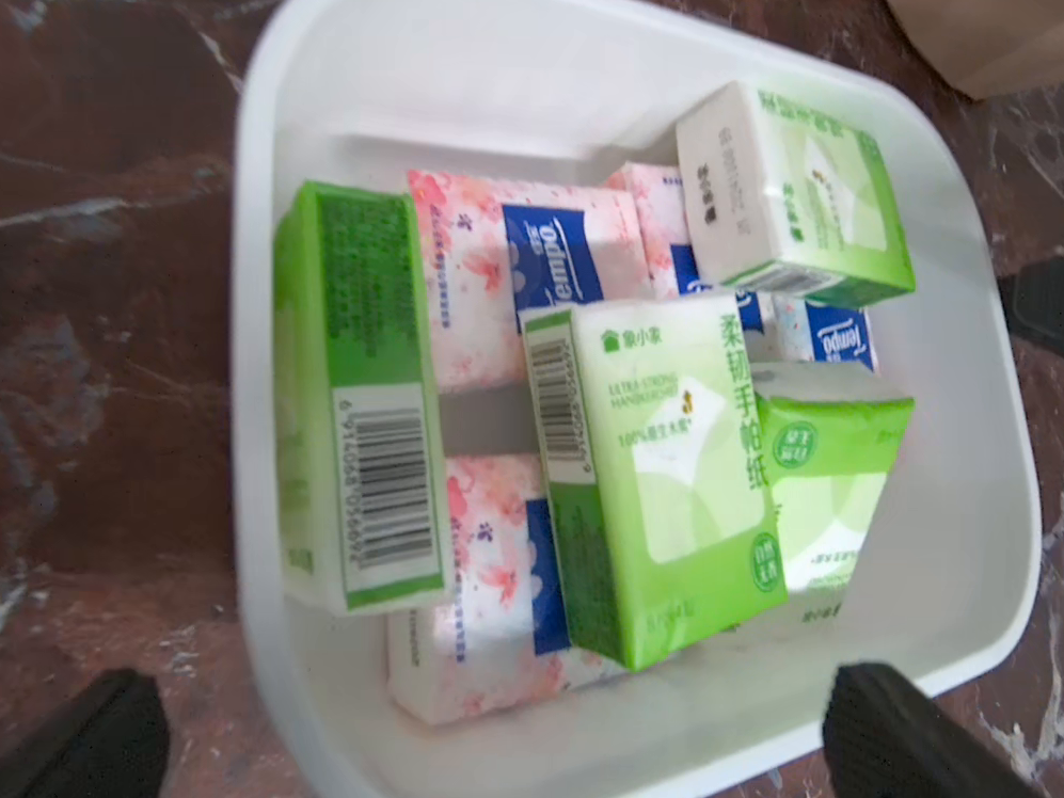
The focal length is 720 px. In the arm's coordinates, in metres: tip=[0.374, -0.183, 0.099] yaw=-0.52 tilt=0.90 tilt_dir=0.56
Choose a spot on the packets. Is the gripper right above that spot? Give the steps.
Packets: at (647, 481)
Where the gripper would land: (296, 625)
Error right in the picture ≈ 0.056 m
Error up in the picture ≈ 0.030 m
Picture right, in the arm's axes = (cos(yaw), sin(yaw)) = (cos(-0.52), sin(-0.52)) = (0.868, -0.497)
Picture up, in the arm's axes = (-sin(yaw), cos(yaw)) = (0.497, 0.868)
Move = error right × picture right + error up × picture up = 0.056 × (0.868, -0.497) + 0.030 × (0.497, 0.868) = (0.064, -0.002) m
Target = tip + move = (0.374, -0.183) + (0.064, -0.002) = (0.438, -0.185) m
Distance to move = √(0.064² + (-0.002)²) = 0.064 m
Lined up (within 0.02 m)? 0.064 ≥ 0.02, so no
